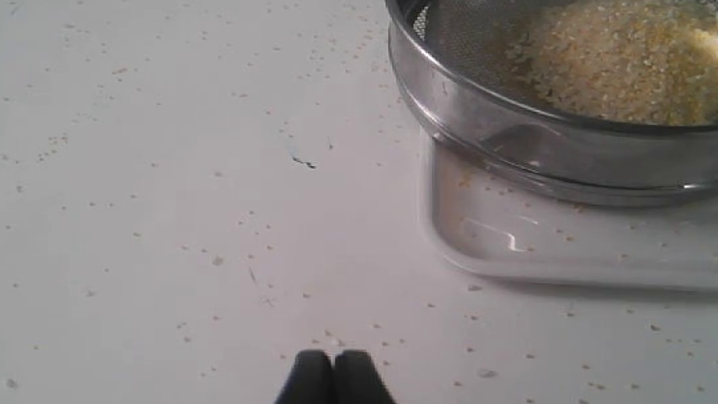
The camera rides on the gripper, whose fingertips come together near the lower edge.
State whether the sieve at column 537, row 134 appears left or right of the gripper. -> right
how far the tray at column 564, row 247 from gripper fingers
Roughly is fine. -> 18 centimetres
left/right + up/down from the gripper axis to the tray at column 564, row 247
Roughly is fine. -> right: 10 centimetres, then down: 3 centimetres
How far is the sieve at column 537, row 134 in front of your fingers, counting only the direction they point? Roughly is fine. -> 15 centimetres
